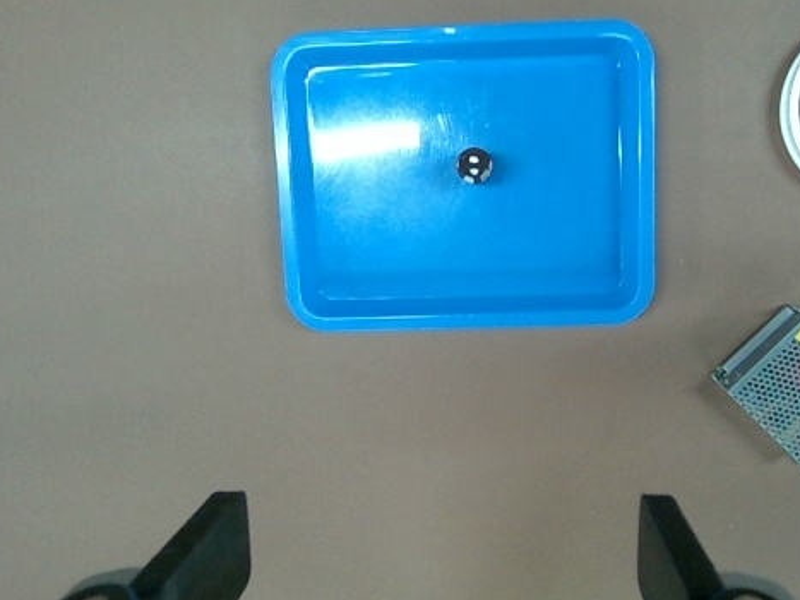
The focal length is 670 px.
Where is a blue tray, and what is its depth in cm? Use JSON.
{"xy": [394, 246], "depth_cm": 62.5}
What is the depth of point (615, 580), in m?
0.67
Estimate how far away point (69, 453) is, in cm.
66.4
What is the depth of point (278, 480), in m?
0.66
